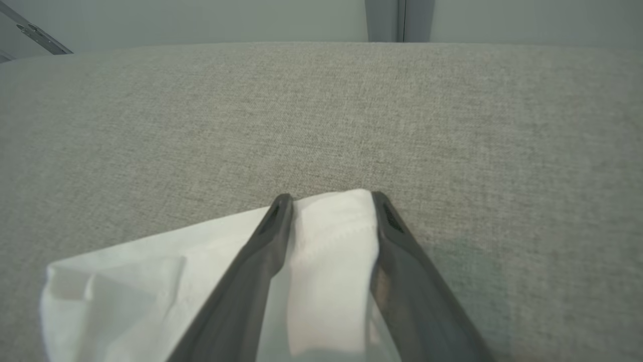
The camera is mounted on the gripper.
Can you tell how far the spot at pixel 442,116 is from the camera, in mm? About 105 millimetres
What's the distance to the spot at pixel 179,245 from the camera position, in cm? About 10 centimetres
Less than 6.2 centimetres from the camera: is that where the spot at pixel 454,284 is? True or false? False
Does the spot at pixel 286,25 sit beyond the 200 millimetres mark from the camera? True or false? True
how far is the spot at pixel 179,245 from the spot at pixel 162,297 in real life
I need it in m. About 0.02 metres
